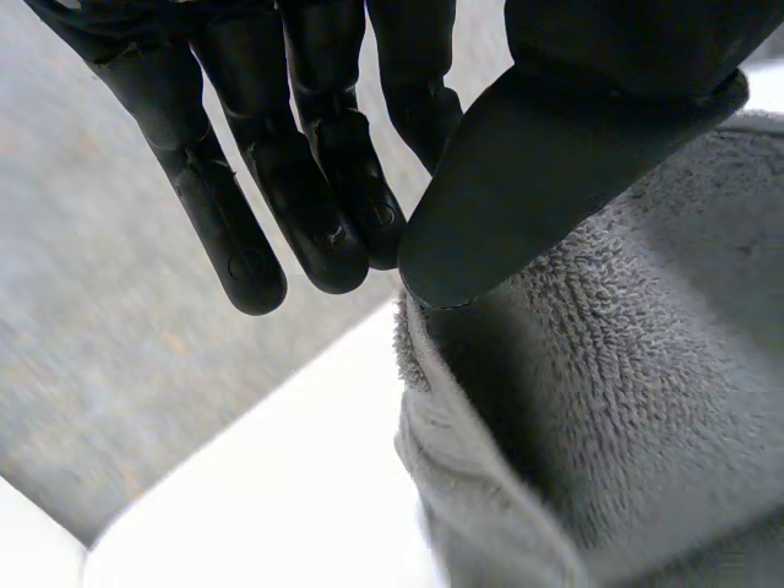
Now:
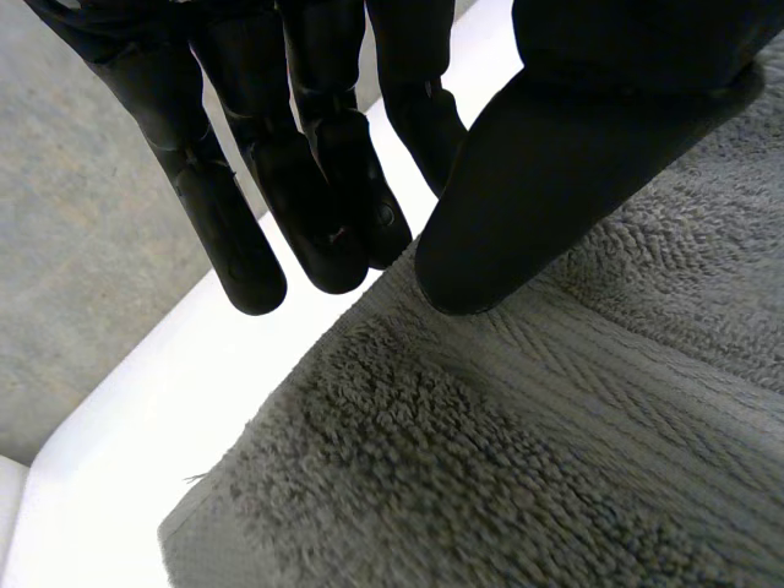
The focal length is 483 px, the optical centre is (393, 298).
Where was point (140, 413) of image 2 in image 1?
[199, 527]
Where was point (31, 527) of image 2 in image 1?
out of view
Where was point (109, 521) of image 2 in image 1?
out of view
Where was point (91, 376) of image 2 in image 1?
[156, 473]
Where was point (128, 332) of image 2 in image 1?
[194, 439]
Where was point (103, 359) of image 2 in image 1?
[169, 459]
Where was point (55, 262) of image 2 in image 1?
[153, 376]
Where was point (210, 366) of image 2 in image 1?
[265, 501]
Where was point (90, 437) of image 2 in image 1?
[150, 536]
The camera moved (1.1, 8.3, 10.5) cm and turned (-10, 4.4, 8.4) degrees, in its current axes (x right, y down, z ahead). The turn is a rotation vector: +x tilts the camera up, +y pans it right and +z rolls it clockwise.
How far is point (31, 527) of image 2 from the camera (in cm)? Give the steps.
Same point in image 1: out of view, so can't triangulate
Depth by eye ≈ 41.6 cm
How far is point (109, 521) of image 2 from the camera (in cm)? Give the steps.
Same point in image 1: out of view, so can't triangulate
Depth by eye ≈ 33.7 cm
